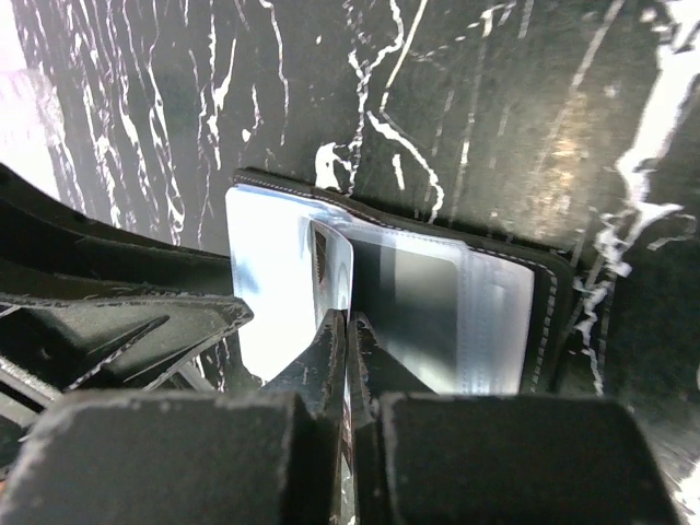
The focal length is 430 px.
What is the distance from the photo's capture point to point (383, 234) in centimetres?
13.8

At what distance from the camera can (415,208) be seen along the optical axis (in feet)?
0.44

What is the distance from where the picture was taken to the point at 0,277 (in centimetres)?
14.9

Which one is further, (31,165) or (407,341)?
(31,165)

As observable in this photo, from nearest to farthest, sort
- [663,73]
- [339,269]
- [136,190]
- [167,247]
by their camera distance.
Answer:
1. [663,73]
2. [339,269]
3. [167,247]
4. [136,190]

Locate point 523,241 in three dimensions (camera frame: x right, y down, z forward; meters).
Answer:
(0.044, -0.007, 0.111)

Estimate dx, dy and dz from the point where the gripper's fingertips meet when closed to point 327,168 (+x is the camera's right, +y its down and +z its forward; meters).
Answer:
(-0.008, -0.056, 0.010)

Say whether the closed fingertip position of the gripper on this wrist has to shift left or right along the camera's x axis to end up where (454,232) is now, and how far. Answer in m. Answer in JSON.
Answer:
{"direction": "right", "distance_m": 0.031}

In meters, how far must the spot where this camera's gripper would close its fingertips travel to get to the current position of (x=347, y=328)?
0.02

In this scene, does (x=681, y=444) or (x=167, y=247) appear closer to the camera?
(x=681, y=444)

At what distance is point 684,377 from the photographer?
3.65 inches

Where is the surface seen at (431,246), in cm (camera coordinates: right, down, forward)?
(2.3, -0.6, 12.6)

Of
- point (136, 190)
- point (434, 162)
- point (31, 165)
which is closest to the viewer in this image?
point (434, 162)

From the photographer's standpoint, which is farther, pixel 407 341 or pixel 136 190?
pixel 136 190

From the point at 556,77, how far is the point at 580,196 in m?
0.03

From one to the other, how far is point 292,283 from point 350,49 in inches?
3.64

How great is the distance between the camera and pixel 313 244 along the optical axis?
16.7 centimetres

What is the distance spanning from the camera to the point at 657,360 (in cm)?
9.5

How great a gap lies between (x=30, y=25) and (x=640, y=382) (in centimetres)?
57.9

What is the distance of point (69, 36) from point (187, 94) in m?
0.21

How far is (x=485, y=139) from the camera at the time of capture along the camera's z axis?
0.11m

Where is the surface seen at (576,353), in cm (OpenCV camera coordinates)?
(5.7, 2.2, 10.9)

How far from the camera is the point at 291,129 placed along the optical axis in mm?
168

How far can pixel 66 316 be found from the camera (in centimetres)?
16.7

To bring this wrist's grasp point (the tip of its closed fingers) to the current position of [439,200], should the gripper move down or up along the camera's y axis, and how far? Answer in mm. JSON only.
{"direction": "up", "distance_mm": 39}

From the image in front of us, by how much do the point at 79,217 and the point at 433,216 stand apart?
0.16 metres
